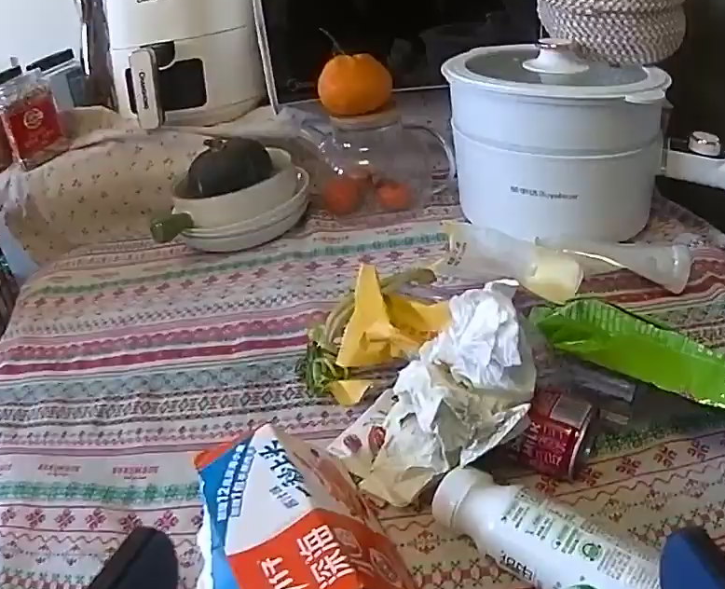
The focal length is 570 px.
Question: Of the two, the red can at pixel x=558, y=433 and the white bottle at pixel x=561, y=551, which one is farther back?
Answer: The red can.

Question: Is the white electric pot at pixel x=554, y=157 further away from the camera than the squash at pixel x=226, y=168? Write 1 for yes and 0 for no.
Answer: 0

Question: Find the distance between pixel x=495, y=143 and the camera.
Answer: 50.7cm.

Question: Measure the straight-line distance from the red can at pixel x=558, y=433 to the green foil bag at pixel x=665, y=354.
Answer: 8.2cm.

